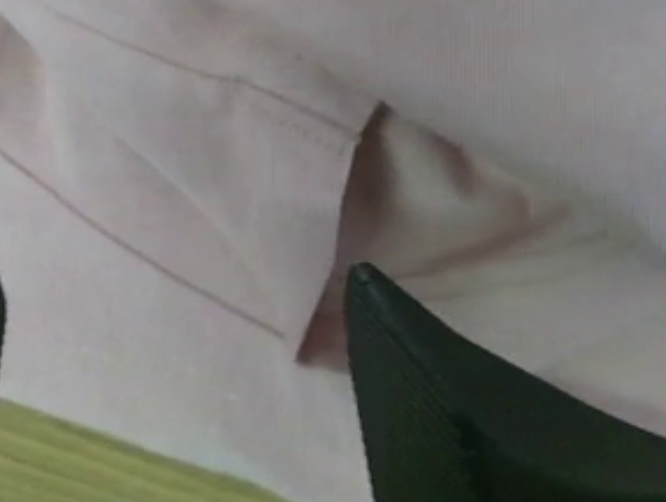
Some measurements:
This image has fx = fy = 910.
Operator: How far is the folded sleeve at (154, 147) from where the picture was taken, in centimetres? Return JSON.
Robot: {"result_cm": 21.3}
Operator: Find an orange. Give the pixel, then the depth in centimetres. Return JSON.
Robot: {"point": null, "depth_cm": null}
